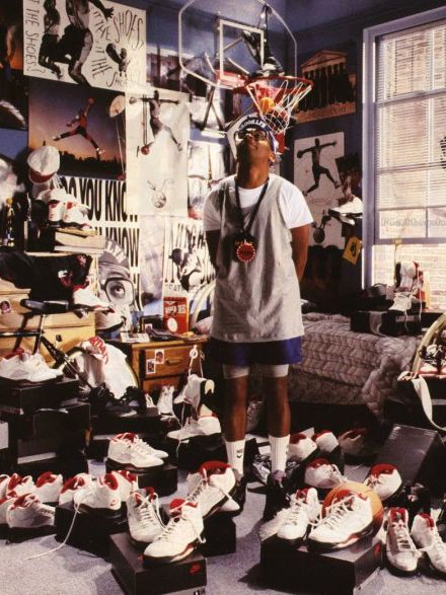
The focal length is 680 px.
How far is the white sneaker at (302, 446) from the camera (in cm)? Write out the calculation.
Edge pixels: (299, 433), (299, 463)
Physical size across the line of sight ≈ 15.2 cm
Size in pixels = 463 - 433 = 30 px
Distance from the camera = focal length · physical size / size in pixels = 680 · 15.2 / 30 = 344.5 cm
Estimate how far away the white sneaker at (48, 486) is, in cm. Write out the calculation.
Edge pixels: (49, 471), (49, 504)
Physical size across the line of sight ≈ 14.5 cm
Size in pixels = 504 - 471 = 33 px
Distance from the camera = focal length · physical size / size in pixels = 680 · 14.5 / 33 = 298.8 cm
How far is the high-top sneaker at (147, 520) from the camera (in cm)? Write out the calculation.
Edge pixels: (137, 489), (149, 543)
Physical size across the line of sight ≈ 19.5 cm
Size in pixels = √((149 - 137)² + (543 - 489)²) = 55 px
Distance from the camera = focal length · physical size / size in pixels = 680 · 19.5 / 55 = 241.1 cm
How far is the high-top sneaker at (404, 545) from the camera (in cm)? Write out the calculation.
Edge pixels: (400, 507), (403, 574)
Physical size across the line of sight ≈ 25.0 cm
Size in pixels = √((403 - 400)² + (574 - 507)²) = 67 px
Distance from the camera = focal length · physical size / size in pixels = 680 · 25.0 / 67 = 253.7 cm
